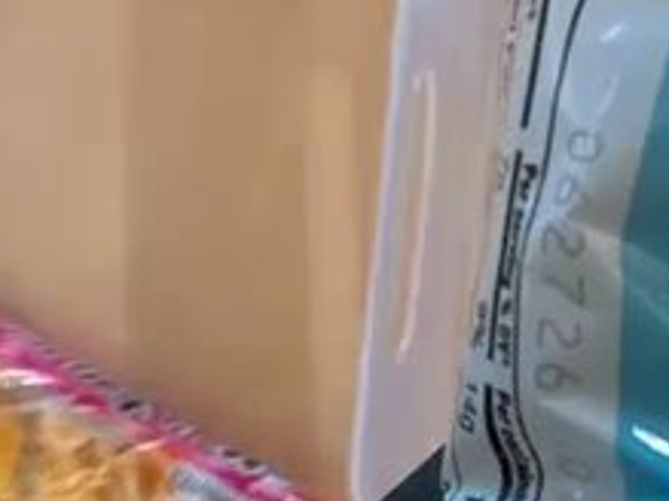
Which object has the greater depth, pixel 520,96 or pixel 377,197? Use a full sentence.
Of pixel 520,96 and pixel 377,197, the more remote from the camera is pixel 377,197.
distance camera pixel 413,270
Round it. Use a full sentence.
Pixel 413,270 sits 26 centimetres from the camera.
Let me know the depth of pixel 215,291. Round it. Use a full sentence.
Measured from the camera, pixel 215,291 is 27 centimetres away.
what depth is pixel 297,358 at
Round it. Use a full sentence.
Pixel 297,358 has a depth from the camera of 26 centimetres.
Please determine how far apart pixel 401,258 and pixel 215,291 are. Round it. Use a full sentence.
The segment joining pixel 401,258 and pixel 215,291 has a length of 5 centimetres.
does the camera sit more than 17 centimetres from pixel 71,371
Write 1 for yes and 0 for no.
1
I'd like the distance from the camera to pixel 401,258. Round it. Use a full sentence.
The estimated depth of pixel 401,258 from the camera is 26 centimetres.
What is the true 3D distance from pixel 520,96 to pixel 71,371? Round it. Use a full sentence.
From pixel 520,96 to pixel 71,371 it is 21 centimetres.
